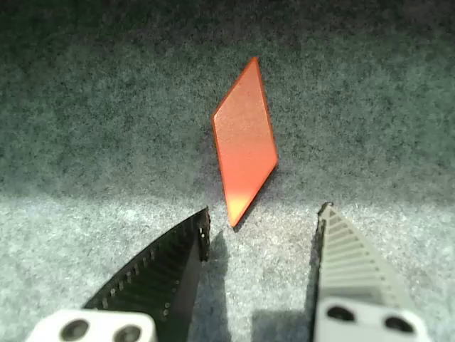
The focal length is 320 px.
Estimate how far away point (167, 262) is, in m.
0.099
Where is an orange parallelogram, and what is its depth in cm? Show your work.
Location: (245, 142)
Endpoints: (216, 147), (273, 137)
Span in pixels = √((273 − 216)² + (147 − 137)²) = 58 px
Actual span ≈ 2.5 cm
Depth = focal length × actual span ÷ span in pixels = 320 × 2.5 ÷ 58 = 13.8 cm
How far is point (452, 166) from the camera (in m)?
0.144
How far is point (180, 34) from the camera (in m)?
0.155
